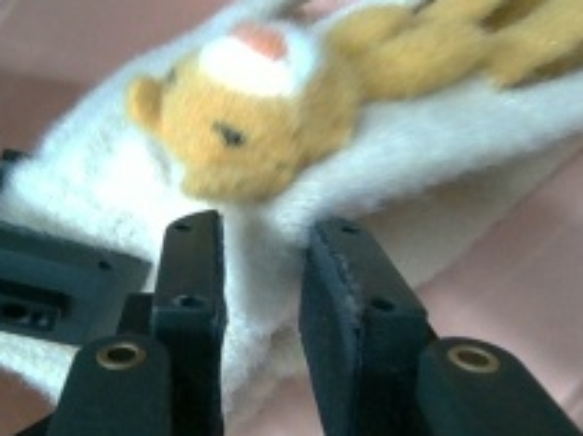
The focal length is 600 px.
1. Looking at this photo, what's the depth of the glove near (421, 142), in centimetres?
roughly 11.8 centimetres
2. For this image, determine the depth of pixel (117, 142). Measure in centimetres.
roughly 14.0 centimetres
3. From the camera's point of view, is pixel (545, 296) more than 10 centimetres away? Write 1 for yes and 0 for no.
1
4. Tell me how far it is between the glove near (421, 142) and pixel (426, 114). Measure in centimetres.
roughly 0.8 centimetres
